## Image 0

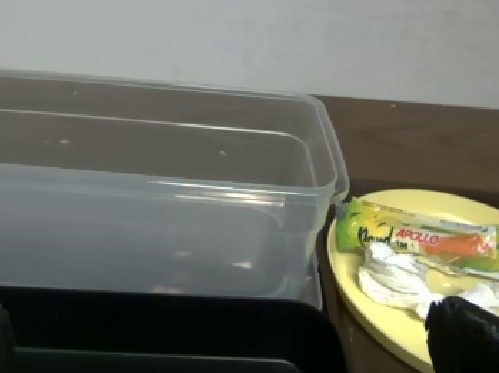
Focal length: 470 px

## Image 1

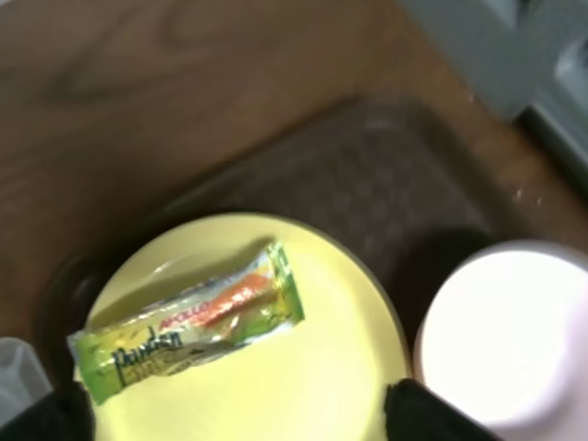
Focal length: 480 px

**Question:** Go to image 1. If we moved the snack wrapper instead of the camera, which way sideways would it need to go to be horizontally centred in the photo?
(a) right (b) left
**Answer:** a

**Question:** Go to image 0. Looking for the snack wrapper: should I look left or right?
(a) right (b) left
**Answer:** a

